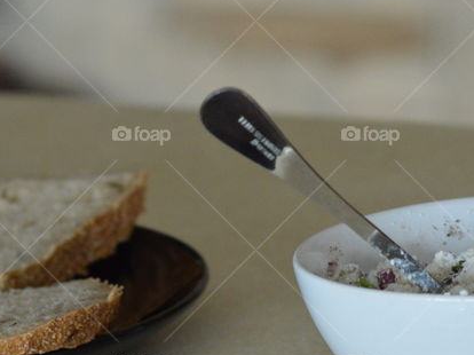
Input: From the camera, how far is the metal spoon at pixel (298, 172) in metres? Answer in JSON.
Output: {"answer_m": 0.684}
